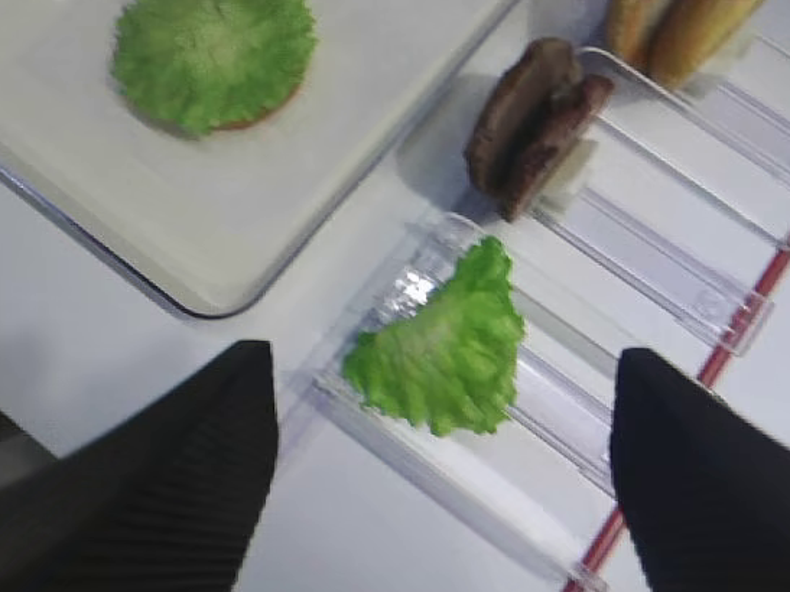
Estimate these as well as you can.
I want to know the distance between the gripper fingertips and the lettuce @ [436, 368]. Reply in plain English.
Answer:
The distance from the fingertips to the lettuce @ [436, 368] is 22.1 cm.
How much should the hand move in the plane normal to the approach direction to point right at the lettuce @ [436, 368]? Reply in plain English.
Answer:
In the gripper frame, pointing the fingers straight at the lettuce @ [436, 368] calls for a shift of 0.7 cm left and 11.7 cm down.
